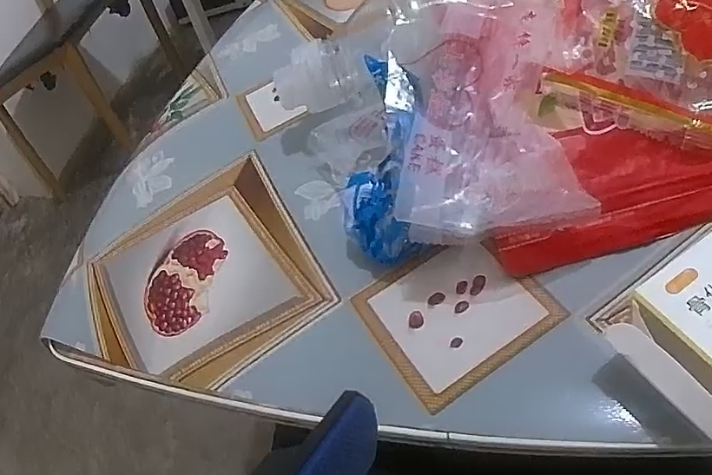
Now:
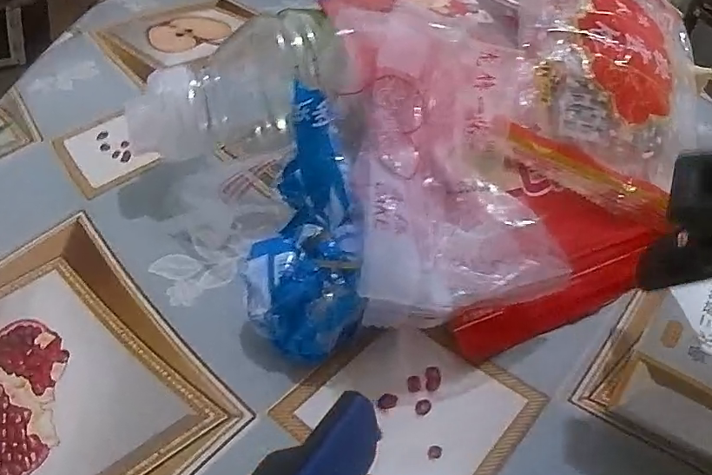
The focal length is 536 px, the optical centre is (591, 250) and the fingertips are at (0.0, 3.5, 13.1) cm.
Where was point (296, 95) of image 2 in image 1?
[370, 65]
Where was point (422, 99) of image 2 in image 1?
[480, 57]
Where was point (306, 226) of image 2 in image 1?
[390, 162]
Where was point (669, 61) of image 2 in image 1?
out of view
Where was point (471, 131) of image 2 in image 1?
[507, 84]
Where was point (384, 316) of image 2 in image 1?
[423, 235]
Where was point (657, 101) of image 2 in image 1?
out of view
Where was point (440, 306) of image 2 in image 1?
[465, 230]
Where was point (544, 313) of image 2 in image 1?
[592, 240]
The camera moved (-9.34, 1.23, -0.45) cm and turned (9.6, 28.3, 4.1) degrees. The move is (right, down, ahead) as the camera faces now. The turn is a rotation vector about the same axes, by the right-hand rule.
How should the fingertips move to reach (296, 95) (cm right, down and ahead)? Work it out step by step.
Match in image 1: (370, 65)
Lens distortion: large, but it has little effect on this depth
With the camera's turn undone = (370, 65) rotated by (-9.6, -28.3, -4.1) degrees = (-54, 138)
Shift in x = -54 - 296 = -350 px
Pixels from centre = -54 - 591 = -645 px
Depth = (focal length * move right - pixels from centre * move ahead) / shift = (536 * (-9.34) - (-645) * (-0.45)) / (-350) = (-5006.24 - 290.25) / (-350) = -5296.49 / (-350) = 15.1 cm
Right of the camera: about -9.7 cm
Down from the camera: about -5.1 cm
From the fingertips = (right, down, depth) - fingertips = (-9.7, -5.1, 15.1) - (0.0, 3.5, 13.1) = (-9.7, -8.6, 2.0) cm
Is that point where the fingertips would close? no
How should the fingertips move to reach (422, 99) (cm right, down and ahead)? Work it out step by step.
Match in image 1: (480, 57)
Lens distortion: large, but it has little effect on this depth
With the camera's turn undone = (480, 57) rotated by (-9.6, -28.3, -4.1) degrees = (142, 138)
Shift in x = 142 - 422 = -280 px
Pixels from centre = 142 - 591 = -449 px
Depth = (focal length * move right - pixels from centre * move ahead) / shift = (536 * (-9.34) - (-449) * (-0.45)) / (-280) = (-5006.24 - 202.05) / (-280) = -5208.29 / (-280) = 18.6 cm
Right of the camera: about -6.3 cm
Down from the camera: about -5.6 cm
From the fingertips = (right, down, depth) - fingertips = (-6.3, -5.6, 18.6) - (0.0, 3.5, 13.1) = (-6.3, -9.1, 5.5) cm
Is that point where the fingertips would close? no
